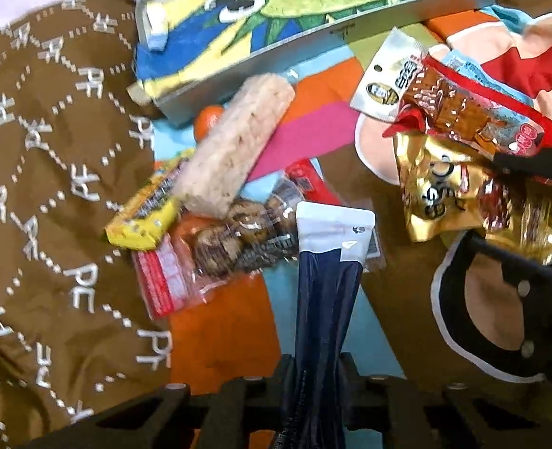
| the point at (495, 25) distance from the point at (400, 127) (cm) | 16 |
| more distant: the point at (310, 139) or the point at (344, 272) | point at (310, 139) |
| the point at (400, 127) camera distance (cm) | 26 |
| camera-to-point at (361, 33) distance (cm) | 28 |
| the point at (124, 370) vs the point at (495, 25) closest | point at (124, 370) |
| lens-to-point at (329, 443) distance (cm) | 12 |
